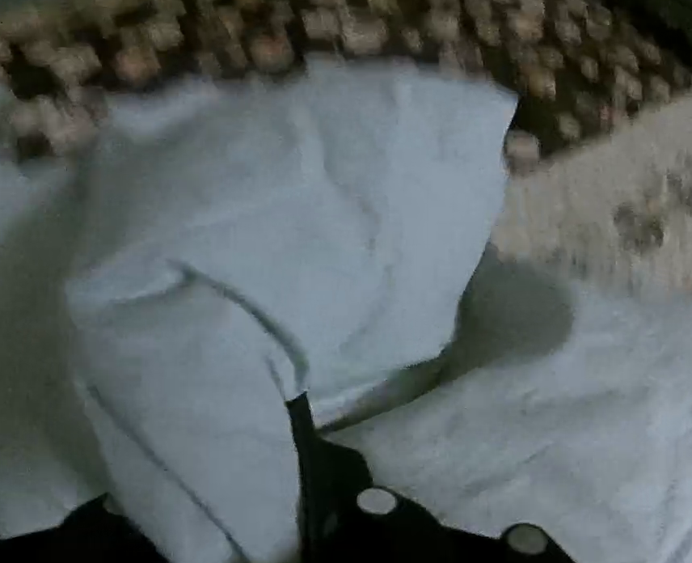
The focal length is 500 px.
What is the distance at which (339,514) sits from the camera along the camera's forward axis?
0.077 meters

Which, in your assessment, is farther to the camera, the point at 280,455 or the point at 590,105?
the point at 590,105

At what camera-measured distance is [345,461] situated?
87 mm

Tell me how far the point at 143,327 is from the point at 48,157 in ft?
1.086

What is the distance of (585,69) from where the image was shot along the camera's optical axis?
52.4 cm

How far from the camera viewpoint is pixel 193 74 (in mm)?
411

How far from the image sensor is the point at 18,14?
1.454 ft

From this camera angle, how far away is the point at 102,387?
2.94 inches

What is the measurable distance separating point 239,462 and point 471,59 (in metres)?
0.516

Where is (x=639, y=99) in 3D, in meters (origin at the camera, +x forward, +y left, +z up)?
(0.502, -0.367, 0.211)

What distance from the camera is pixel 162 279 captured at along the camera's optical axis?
85mm

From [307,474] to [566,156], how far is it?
40.8 centimetres

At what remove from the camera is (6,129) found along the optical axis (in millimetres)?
336

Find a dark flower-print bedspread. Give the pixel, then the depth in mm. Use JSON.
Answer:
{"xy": [326, 14], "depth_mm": 509}

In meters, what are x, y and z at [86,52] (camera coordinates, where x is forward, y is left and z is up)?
(0.417, 0.252, 0.235)

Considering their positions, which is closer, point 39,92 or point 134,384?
point 134,384

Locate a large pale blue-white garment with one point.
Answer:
(285, 199)

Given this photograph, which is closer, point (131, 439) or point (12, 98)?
point (131, 439)

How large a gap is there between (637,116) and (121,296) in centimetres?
57.4
